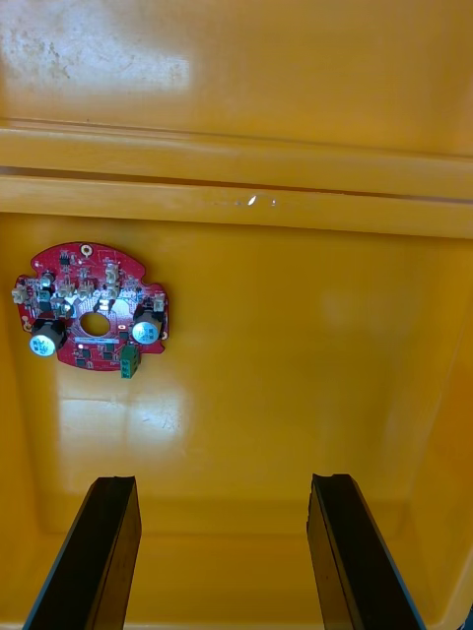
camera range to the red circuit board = 22.5 cm
